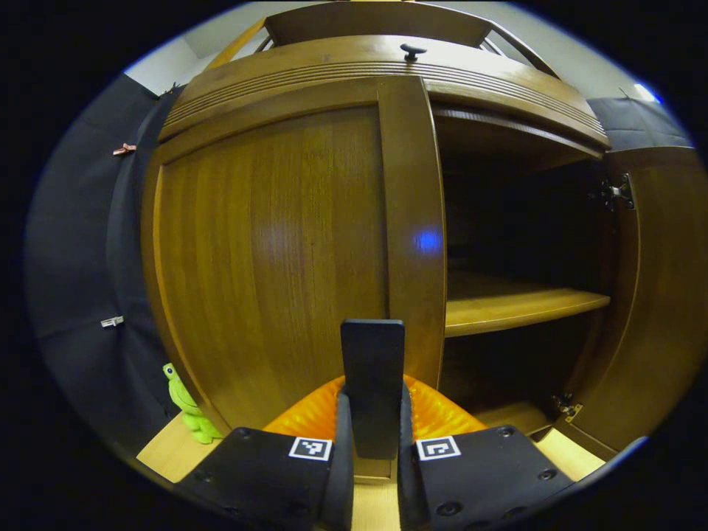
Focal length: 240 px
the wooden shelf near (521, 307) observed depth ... 19.4 cm
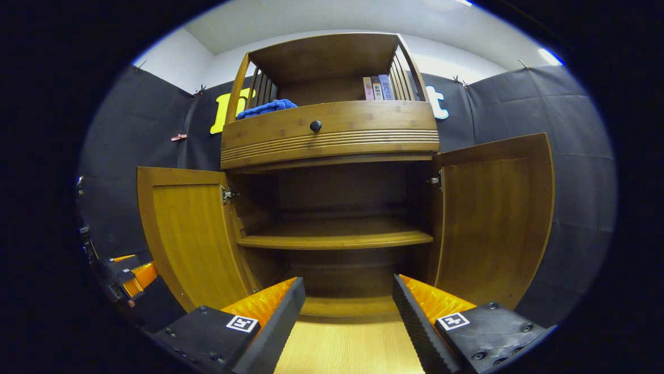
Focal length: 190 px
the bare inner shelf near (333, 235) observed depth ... 49.2 cm
